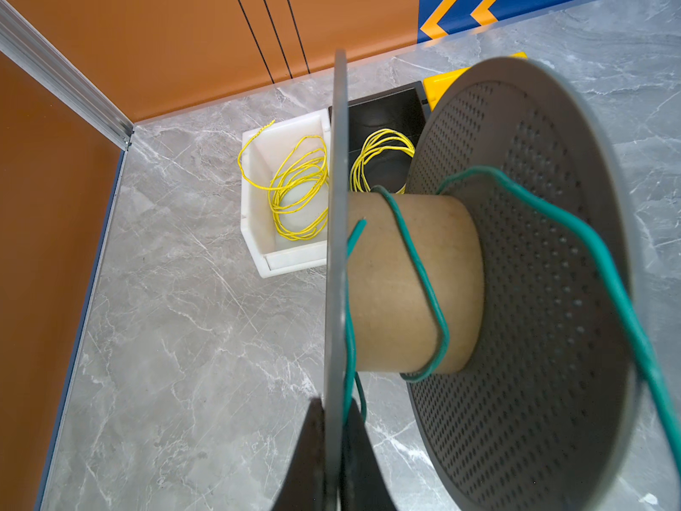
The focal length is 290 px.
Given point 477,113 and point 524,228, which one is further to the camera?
point 477,113

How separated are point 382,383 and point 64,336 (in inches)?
19.32

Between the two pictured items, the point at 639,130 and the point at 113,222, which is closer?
the point at 639,130

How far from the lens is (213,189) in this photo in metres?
0.46

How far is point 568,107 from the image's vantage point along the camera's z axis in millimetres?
78

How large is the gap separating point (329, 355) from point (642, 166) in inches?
18.60

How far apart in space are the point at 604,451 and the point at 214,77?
660mm

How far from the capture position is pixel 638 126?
0.37 m

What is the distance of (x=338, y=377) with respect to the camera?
0.220 ft

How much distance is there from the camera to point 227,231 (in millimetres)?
430

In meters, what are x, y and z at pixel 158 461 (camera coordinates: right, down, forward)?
(-0.216, 0.229, 0.337)

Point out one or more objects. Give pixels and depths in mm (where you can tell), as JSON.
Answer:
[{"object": "white bin", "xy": [253, 230], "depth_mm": 341}, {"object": "grey spool", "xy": [522, 247], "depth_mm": 95}, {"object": "teal-green wire", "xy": [423, 274]}, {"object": "black bin", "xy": [386, 111], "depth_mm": 377}]

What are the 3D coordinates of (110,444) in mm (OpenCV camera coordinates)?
(-289, 222, 355)

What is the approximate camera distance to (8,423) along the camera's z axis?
0.36 m

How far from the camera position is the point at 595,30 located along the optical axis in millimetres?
428

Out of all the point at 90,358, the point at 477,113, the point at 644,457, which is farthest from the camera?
the point at 90,358

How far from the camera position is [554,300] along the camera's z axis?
0.09 m

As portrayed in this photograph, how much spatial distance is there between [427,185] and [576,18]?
51.9 centimetres
